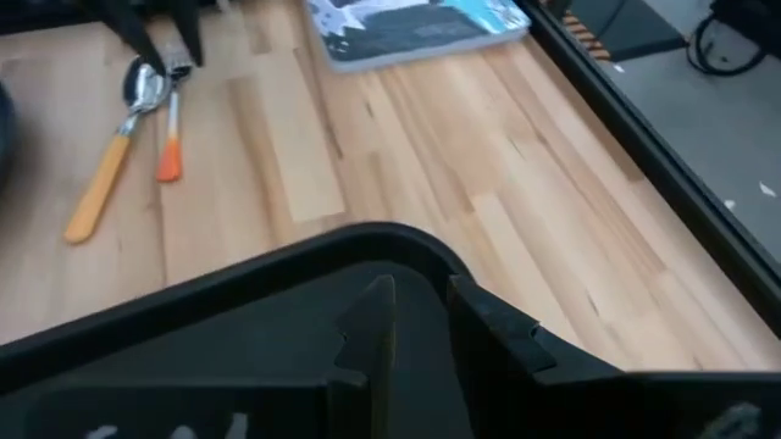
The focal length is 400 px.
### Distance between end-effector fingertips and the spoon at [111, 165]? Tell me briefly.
Estimated at 31.7 cm.

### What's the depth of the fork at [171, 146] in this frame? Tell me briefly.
Around 33.1 cm.

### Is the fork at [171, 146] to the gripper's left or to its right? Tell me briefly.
Left!

